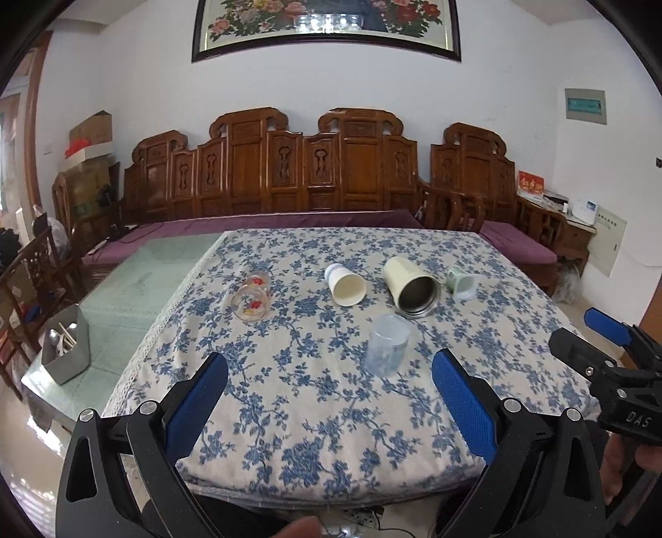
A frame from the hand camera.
Which one is more in the foreground, the white paper cup at (346,286) or the flowered tablecloth at (331,397)?

Should be the flowered tablecloth.

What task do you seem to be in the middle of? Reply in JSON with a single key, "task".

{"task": "handling or sorting cups lying on a table with two grippers"}

i need the depth for point (145,235)

Point (145,235) sits about 125 centimetres away.

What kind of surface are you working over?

It's a table covered with a blue and white floral cloth.

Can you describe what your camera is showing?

Two black grippers with blue pads reach toward several cups on a cloth-covered table, with carved wooden seating behind it in a white-walled room.

What's the range from the camera to the small pale green cup at (460,284)?

Around 52 centimetres.

How far is the small pale green cup at (460,284) located from the flowered tablecloth at (331,397)?

Close to 38 centimetres.

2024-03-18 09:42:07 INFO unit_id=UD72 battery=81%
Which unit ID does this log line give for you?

The unit ID is UD72.

